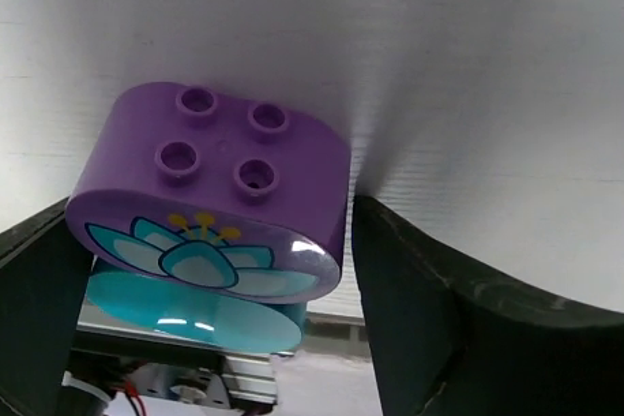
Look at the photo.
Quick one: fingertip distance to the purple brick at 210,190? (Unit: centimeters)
Straight-line range from the fingertips to the purple brick at 210,190: 4.6 centimeters.

